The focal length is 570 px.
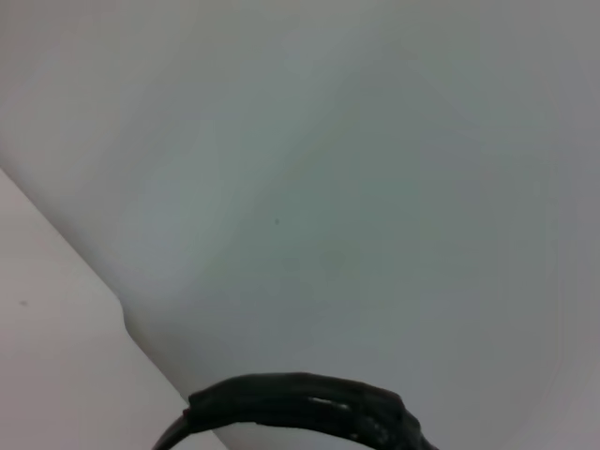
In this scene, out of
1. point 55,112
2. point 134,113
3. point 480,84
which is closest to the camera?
point 480,84

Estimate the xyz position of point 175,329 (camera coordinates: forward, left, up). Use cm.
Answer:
(50.1, 11.5, -9.1)

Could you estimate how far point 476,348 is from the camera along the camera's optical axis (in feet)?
1.222

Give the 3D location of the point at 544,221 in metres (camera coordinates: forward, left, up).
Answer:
(0.357, -0.148, 0.003)

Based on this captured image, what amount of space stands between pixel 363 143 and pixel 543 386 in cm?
20.3

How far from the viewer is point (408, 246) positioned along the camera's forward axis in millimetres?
399

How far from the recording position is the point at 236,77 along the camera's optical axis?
486 millimetres

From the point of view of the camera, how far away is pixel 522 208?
0.364m

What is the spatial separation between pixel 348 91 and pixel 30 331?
0.973 feet

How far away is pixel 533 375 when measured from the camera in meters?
0.355

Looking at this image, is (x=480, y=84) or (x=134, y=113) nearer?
(x=480, y=84)

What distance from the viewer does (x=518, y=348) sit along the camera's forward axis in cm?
36.0

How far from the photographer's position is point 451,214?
386 mm

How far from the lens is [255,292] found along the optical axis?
1.515 ft

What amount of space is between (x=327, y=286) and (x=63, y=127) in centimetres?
34.7

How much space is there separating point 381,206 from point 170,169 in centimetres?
21.0

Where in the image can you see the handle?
(300,406)
